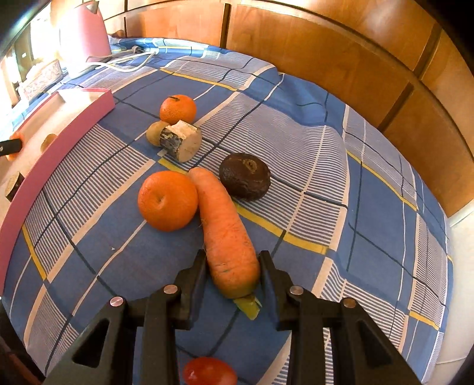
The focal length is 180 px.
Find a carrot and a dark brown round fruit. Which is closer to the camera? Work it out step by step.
Carrot: at (233, 262), depth ≈ 10.1 cm
Dark brown round fruit: at (244, 175), depth ≈ 13.6 cm
Comparison: 10.1 < 13.6
Answer: carrot
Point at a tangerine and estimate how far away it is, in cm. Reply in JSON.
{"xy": [166, 194], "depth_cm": 10.6}
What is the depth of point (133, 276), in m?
0.105
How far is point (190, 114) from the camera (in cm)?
16.3
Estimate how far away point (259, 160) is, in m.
0.144
